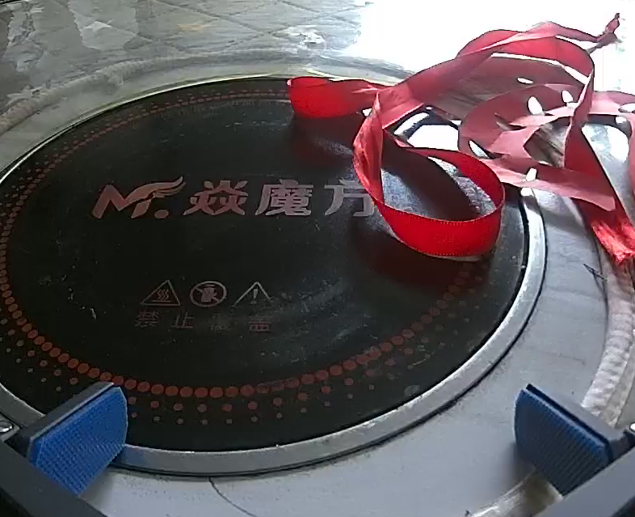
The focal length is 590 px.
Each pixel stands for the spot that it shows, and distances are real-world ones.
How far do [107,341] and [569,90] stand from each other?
0.265 m

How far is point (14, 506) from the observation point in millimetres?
66

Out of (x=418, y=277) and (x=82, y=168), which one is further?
(x=82, y=168)

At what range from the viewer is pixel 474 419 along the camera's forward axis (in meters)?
0.162

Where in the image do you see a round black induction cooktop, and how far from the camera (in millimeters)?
[191, 271], 213 millimeters

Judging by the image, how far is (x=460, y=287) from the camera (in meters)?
0.203

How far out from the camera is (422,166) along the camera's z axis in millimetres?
261

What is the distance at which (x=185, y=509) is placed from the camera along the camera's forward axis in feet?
0.470

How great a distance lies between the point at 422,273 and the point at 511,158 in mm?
85

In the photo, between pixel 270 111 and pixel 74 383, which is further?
pixel 270 111

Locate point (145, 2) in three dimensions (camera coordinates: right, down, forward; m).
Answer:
(-0.144, -0.213, 0.460)

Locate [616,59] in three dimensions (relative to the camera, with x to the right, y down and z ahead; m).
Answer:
(0.204, -0.135, 0.362)

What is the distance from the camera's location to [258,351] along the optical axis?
18.4cm

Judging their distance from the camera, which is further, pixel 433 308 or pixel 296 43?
pixel 296 43

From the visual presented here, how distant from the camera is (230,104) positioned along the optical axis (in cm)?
31.0

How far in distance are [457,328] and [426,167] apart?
94 mm

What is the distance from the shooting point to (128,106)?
31.3 centimetres

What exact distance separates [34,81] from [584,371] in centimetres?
34.0
